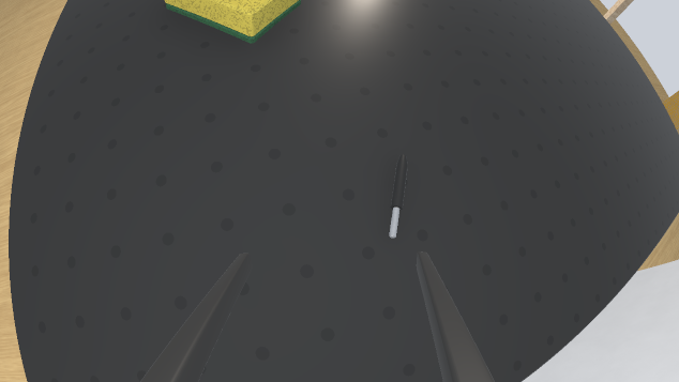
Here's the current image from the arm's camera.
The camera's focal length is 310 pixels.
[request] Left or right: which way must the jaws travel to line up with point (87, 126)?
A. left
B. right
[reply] A
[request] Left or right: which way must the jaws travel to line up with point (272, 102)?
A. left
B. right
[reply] A
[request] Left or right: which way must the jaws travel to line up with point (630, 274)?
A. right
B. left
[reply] A
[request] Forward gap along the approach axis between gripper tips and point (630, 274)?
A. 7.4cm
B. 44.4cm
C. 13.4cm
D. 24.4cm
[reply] A
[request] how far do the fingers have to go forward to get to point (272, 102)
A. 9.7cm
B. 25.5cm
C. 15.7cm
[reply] A
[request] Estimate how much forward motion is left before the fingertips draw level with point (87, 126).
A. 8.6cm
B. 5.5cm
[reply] B
